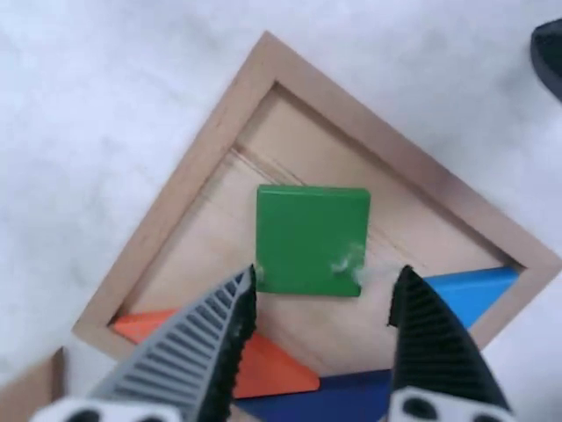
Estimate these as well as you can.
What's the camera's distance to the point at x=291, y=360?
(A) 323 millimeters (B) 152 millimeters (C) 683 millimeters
(B) 152 millimeters
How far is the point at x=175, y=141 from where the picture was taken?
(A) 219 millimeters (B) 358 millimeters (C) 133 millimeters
(C) 133 millimeters
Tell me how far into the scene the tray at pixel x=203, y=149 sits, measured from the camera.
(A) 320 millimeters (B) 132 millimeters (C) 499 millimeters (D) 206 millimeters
(B) 132 millimeters
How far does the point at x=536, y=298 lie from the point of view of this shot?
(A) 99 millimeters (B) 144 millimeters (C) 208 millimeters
(B) 144 millimeters
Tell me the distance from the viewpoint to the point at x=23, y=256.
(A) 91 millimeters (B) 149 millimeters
(B) 149 millimeters
